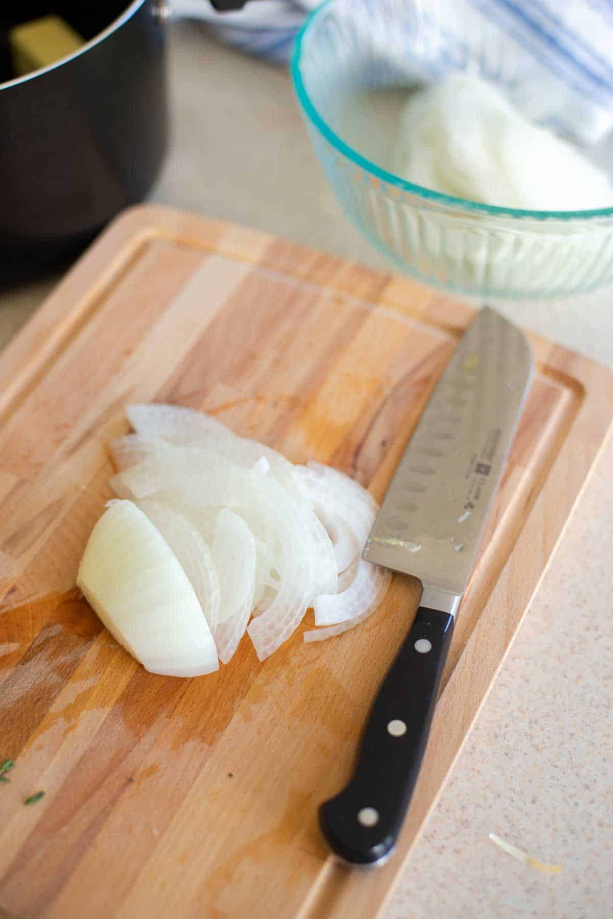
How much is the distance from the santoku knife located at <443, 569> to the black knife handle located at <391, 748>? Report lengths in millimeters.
Around 82 millimeters.
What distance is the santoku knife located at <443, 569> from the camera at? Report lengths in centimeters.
That's 50.0 centimeters.
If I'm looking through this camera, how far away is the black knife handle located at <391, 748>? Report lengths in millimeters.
Its depth is about 450 millimeters.
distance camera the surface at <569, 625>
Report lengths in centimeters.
Close to 52.0 centimeters.
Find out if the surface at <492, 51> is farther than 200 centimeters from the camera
no
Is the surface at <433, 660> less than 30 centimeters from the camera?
no
